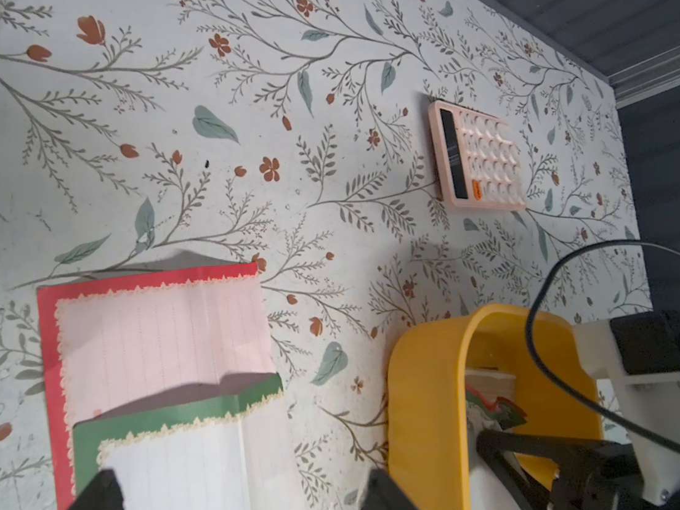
What's the range from the camera to point (330,103)?

About 312 mm from the camera.

which one closer to camera, point (49,119) or point (675,83)?

Point (49,119) is closest.

point (280,83) further than 200 mm from cam
True or false?

True.

Which has more distance from the camera: point (182,45) or point (95,355)?

Point (182,45) is further.

Range to point (675,430)?

Close to 267 mm.

How far are point (182,45) and point (95,355) from each other?

Just about 175 mm.

